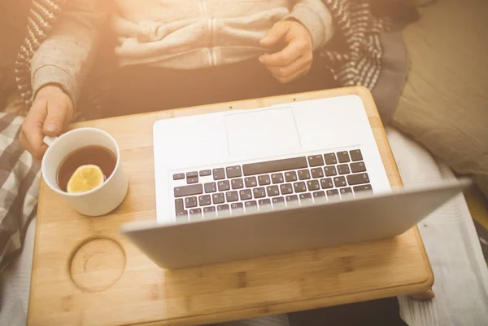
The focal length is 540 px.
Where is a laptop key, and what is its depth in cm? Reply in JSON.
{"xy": [275, 165], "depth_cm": 76.1}
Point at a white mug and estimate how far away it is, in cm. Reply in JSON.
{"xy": [98, 194], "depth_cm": 70.8}
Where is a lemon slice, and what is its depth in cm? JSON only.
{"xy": [85, 179], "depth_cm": 73.7}
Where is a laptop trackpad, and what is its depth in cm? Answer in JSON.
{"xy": [262, 132], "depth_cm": 81.1}
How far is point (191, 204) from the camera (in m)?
0.74
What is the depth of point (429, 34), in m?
1.07
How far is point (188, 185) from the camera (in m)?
0.75
